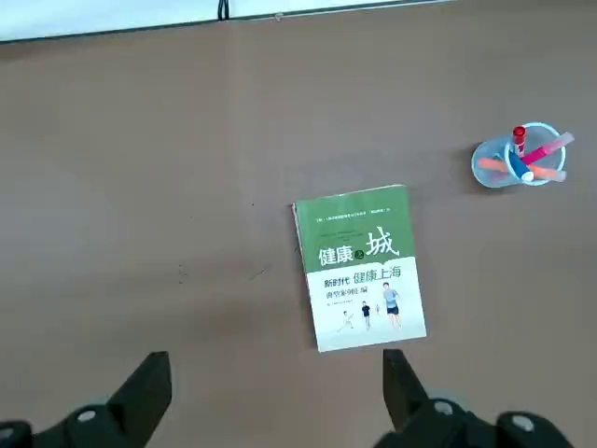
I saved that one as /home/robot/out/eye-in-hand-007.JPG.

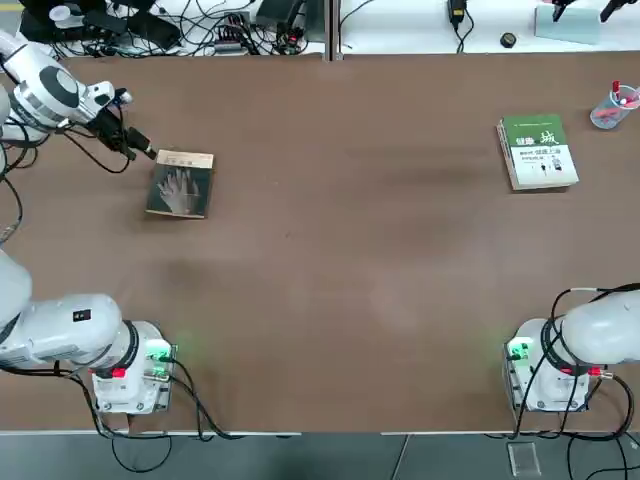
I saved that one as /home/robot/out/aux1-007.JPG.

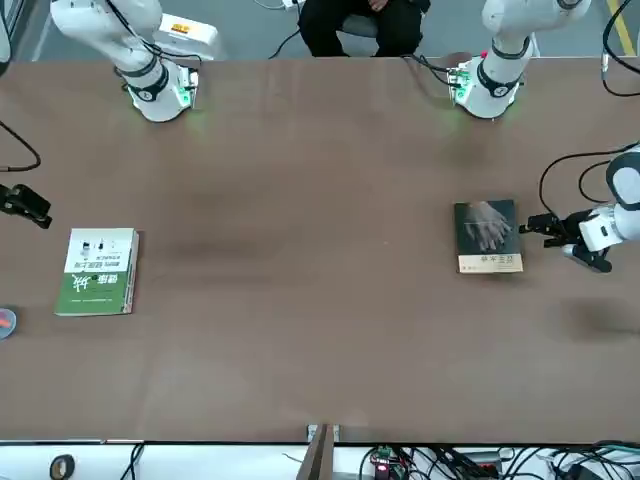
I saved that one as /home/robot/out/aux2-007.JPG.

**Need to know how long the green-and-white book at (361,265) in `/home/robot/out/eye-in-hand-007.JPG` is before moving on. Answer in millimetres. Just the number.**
243

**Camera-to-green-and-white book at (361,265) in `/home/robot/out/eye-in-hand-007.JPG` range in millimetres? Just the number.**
563

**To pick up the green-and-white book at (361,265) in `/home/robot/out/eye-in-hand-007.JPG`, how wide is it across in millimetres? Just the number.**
174

